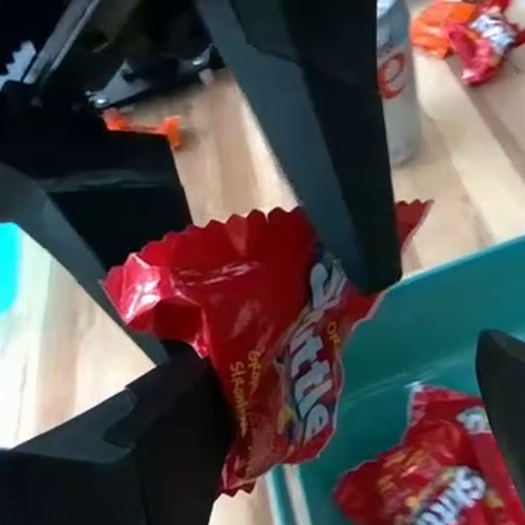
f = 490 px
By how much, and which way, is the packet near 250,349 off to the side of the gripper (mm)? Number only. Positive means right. -23
